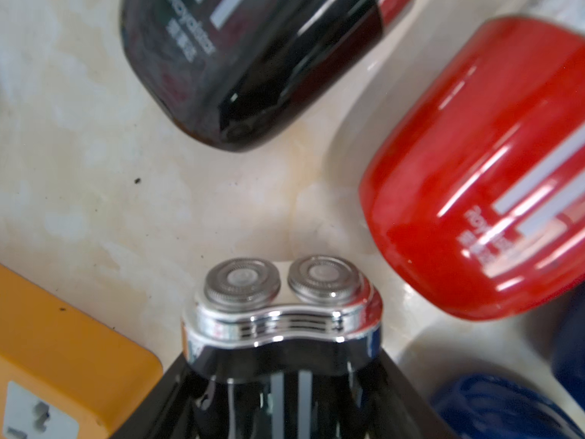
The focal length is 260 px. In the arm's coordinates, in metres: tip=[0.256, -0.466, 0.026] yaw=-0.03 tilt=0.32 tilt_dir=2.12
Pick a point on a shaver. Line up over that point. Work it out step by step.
Shaver: at (282, 370)
Spot straight below the gripper: (286, 353)
Gap right in the image ~ 0.003 m
Gap up in the image ~ 0.018 m, ignoring height (the point only appears below the landing spot because of the viewpoint)
Image right, in the arm's axes = (cos(yaw), sin(yaw)) = (cos(-0.03), sin(-0.03)) = (1.000, -0.030)
Image up, in the arm's axes = (-sin(yaw), cos(yaw)) = (0.030, 1.000)
Move = gap right * image right + gap up * image up = 0.003 * (1.000, -0.030) + 0.018 * (0.030, 1.000) = (0.004, 0.018) m
Target = tip + move = (0.256, -0.466) + (0.004, 0.018) = (0.260, -0.448) m
Length of the move = sqrt(0.004**2 + 0.018**2) = 0.018 m
Lined up before moving (within 0.02 m)? 0.018 < 0.02, so yes
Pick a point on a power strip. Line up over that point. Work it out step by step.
Power strip: at (34, 373)
Spot straight below the gripper: (286, 353)
Gap right in the image ~ -0.099 m
Gap up in the image ~ -0.011 m
Image right, in the arm's axes = (cos(yaw), sin(yaw)) = (cos(-0.03), sin(-0.03)) = (1.000, -0.030)
Image up, in the arm's axes = (-sin(yaw), cos(yaw)) = (0.030, 1.000)
Move = gap right * image right + gap up * image up = -0.099 * (1.000, -0.030) + (-0.011) * (0.030, 1.000) = (-0.099, -0.008) m
Target = tip + move = (0.256, -0.466) + (-0.099, -0.008) = (0.157, -0.474) m
Length of the move = sqrt((-0.099)**2 + (-0.008)**2) = 0.099 m
Lined up before moving (within 0.02 m)? 0.099 >= 0.02, so no
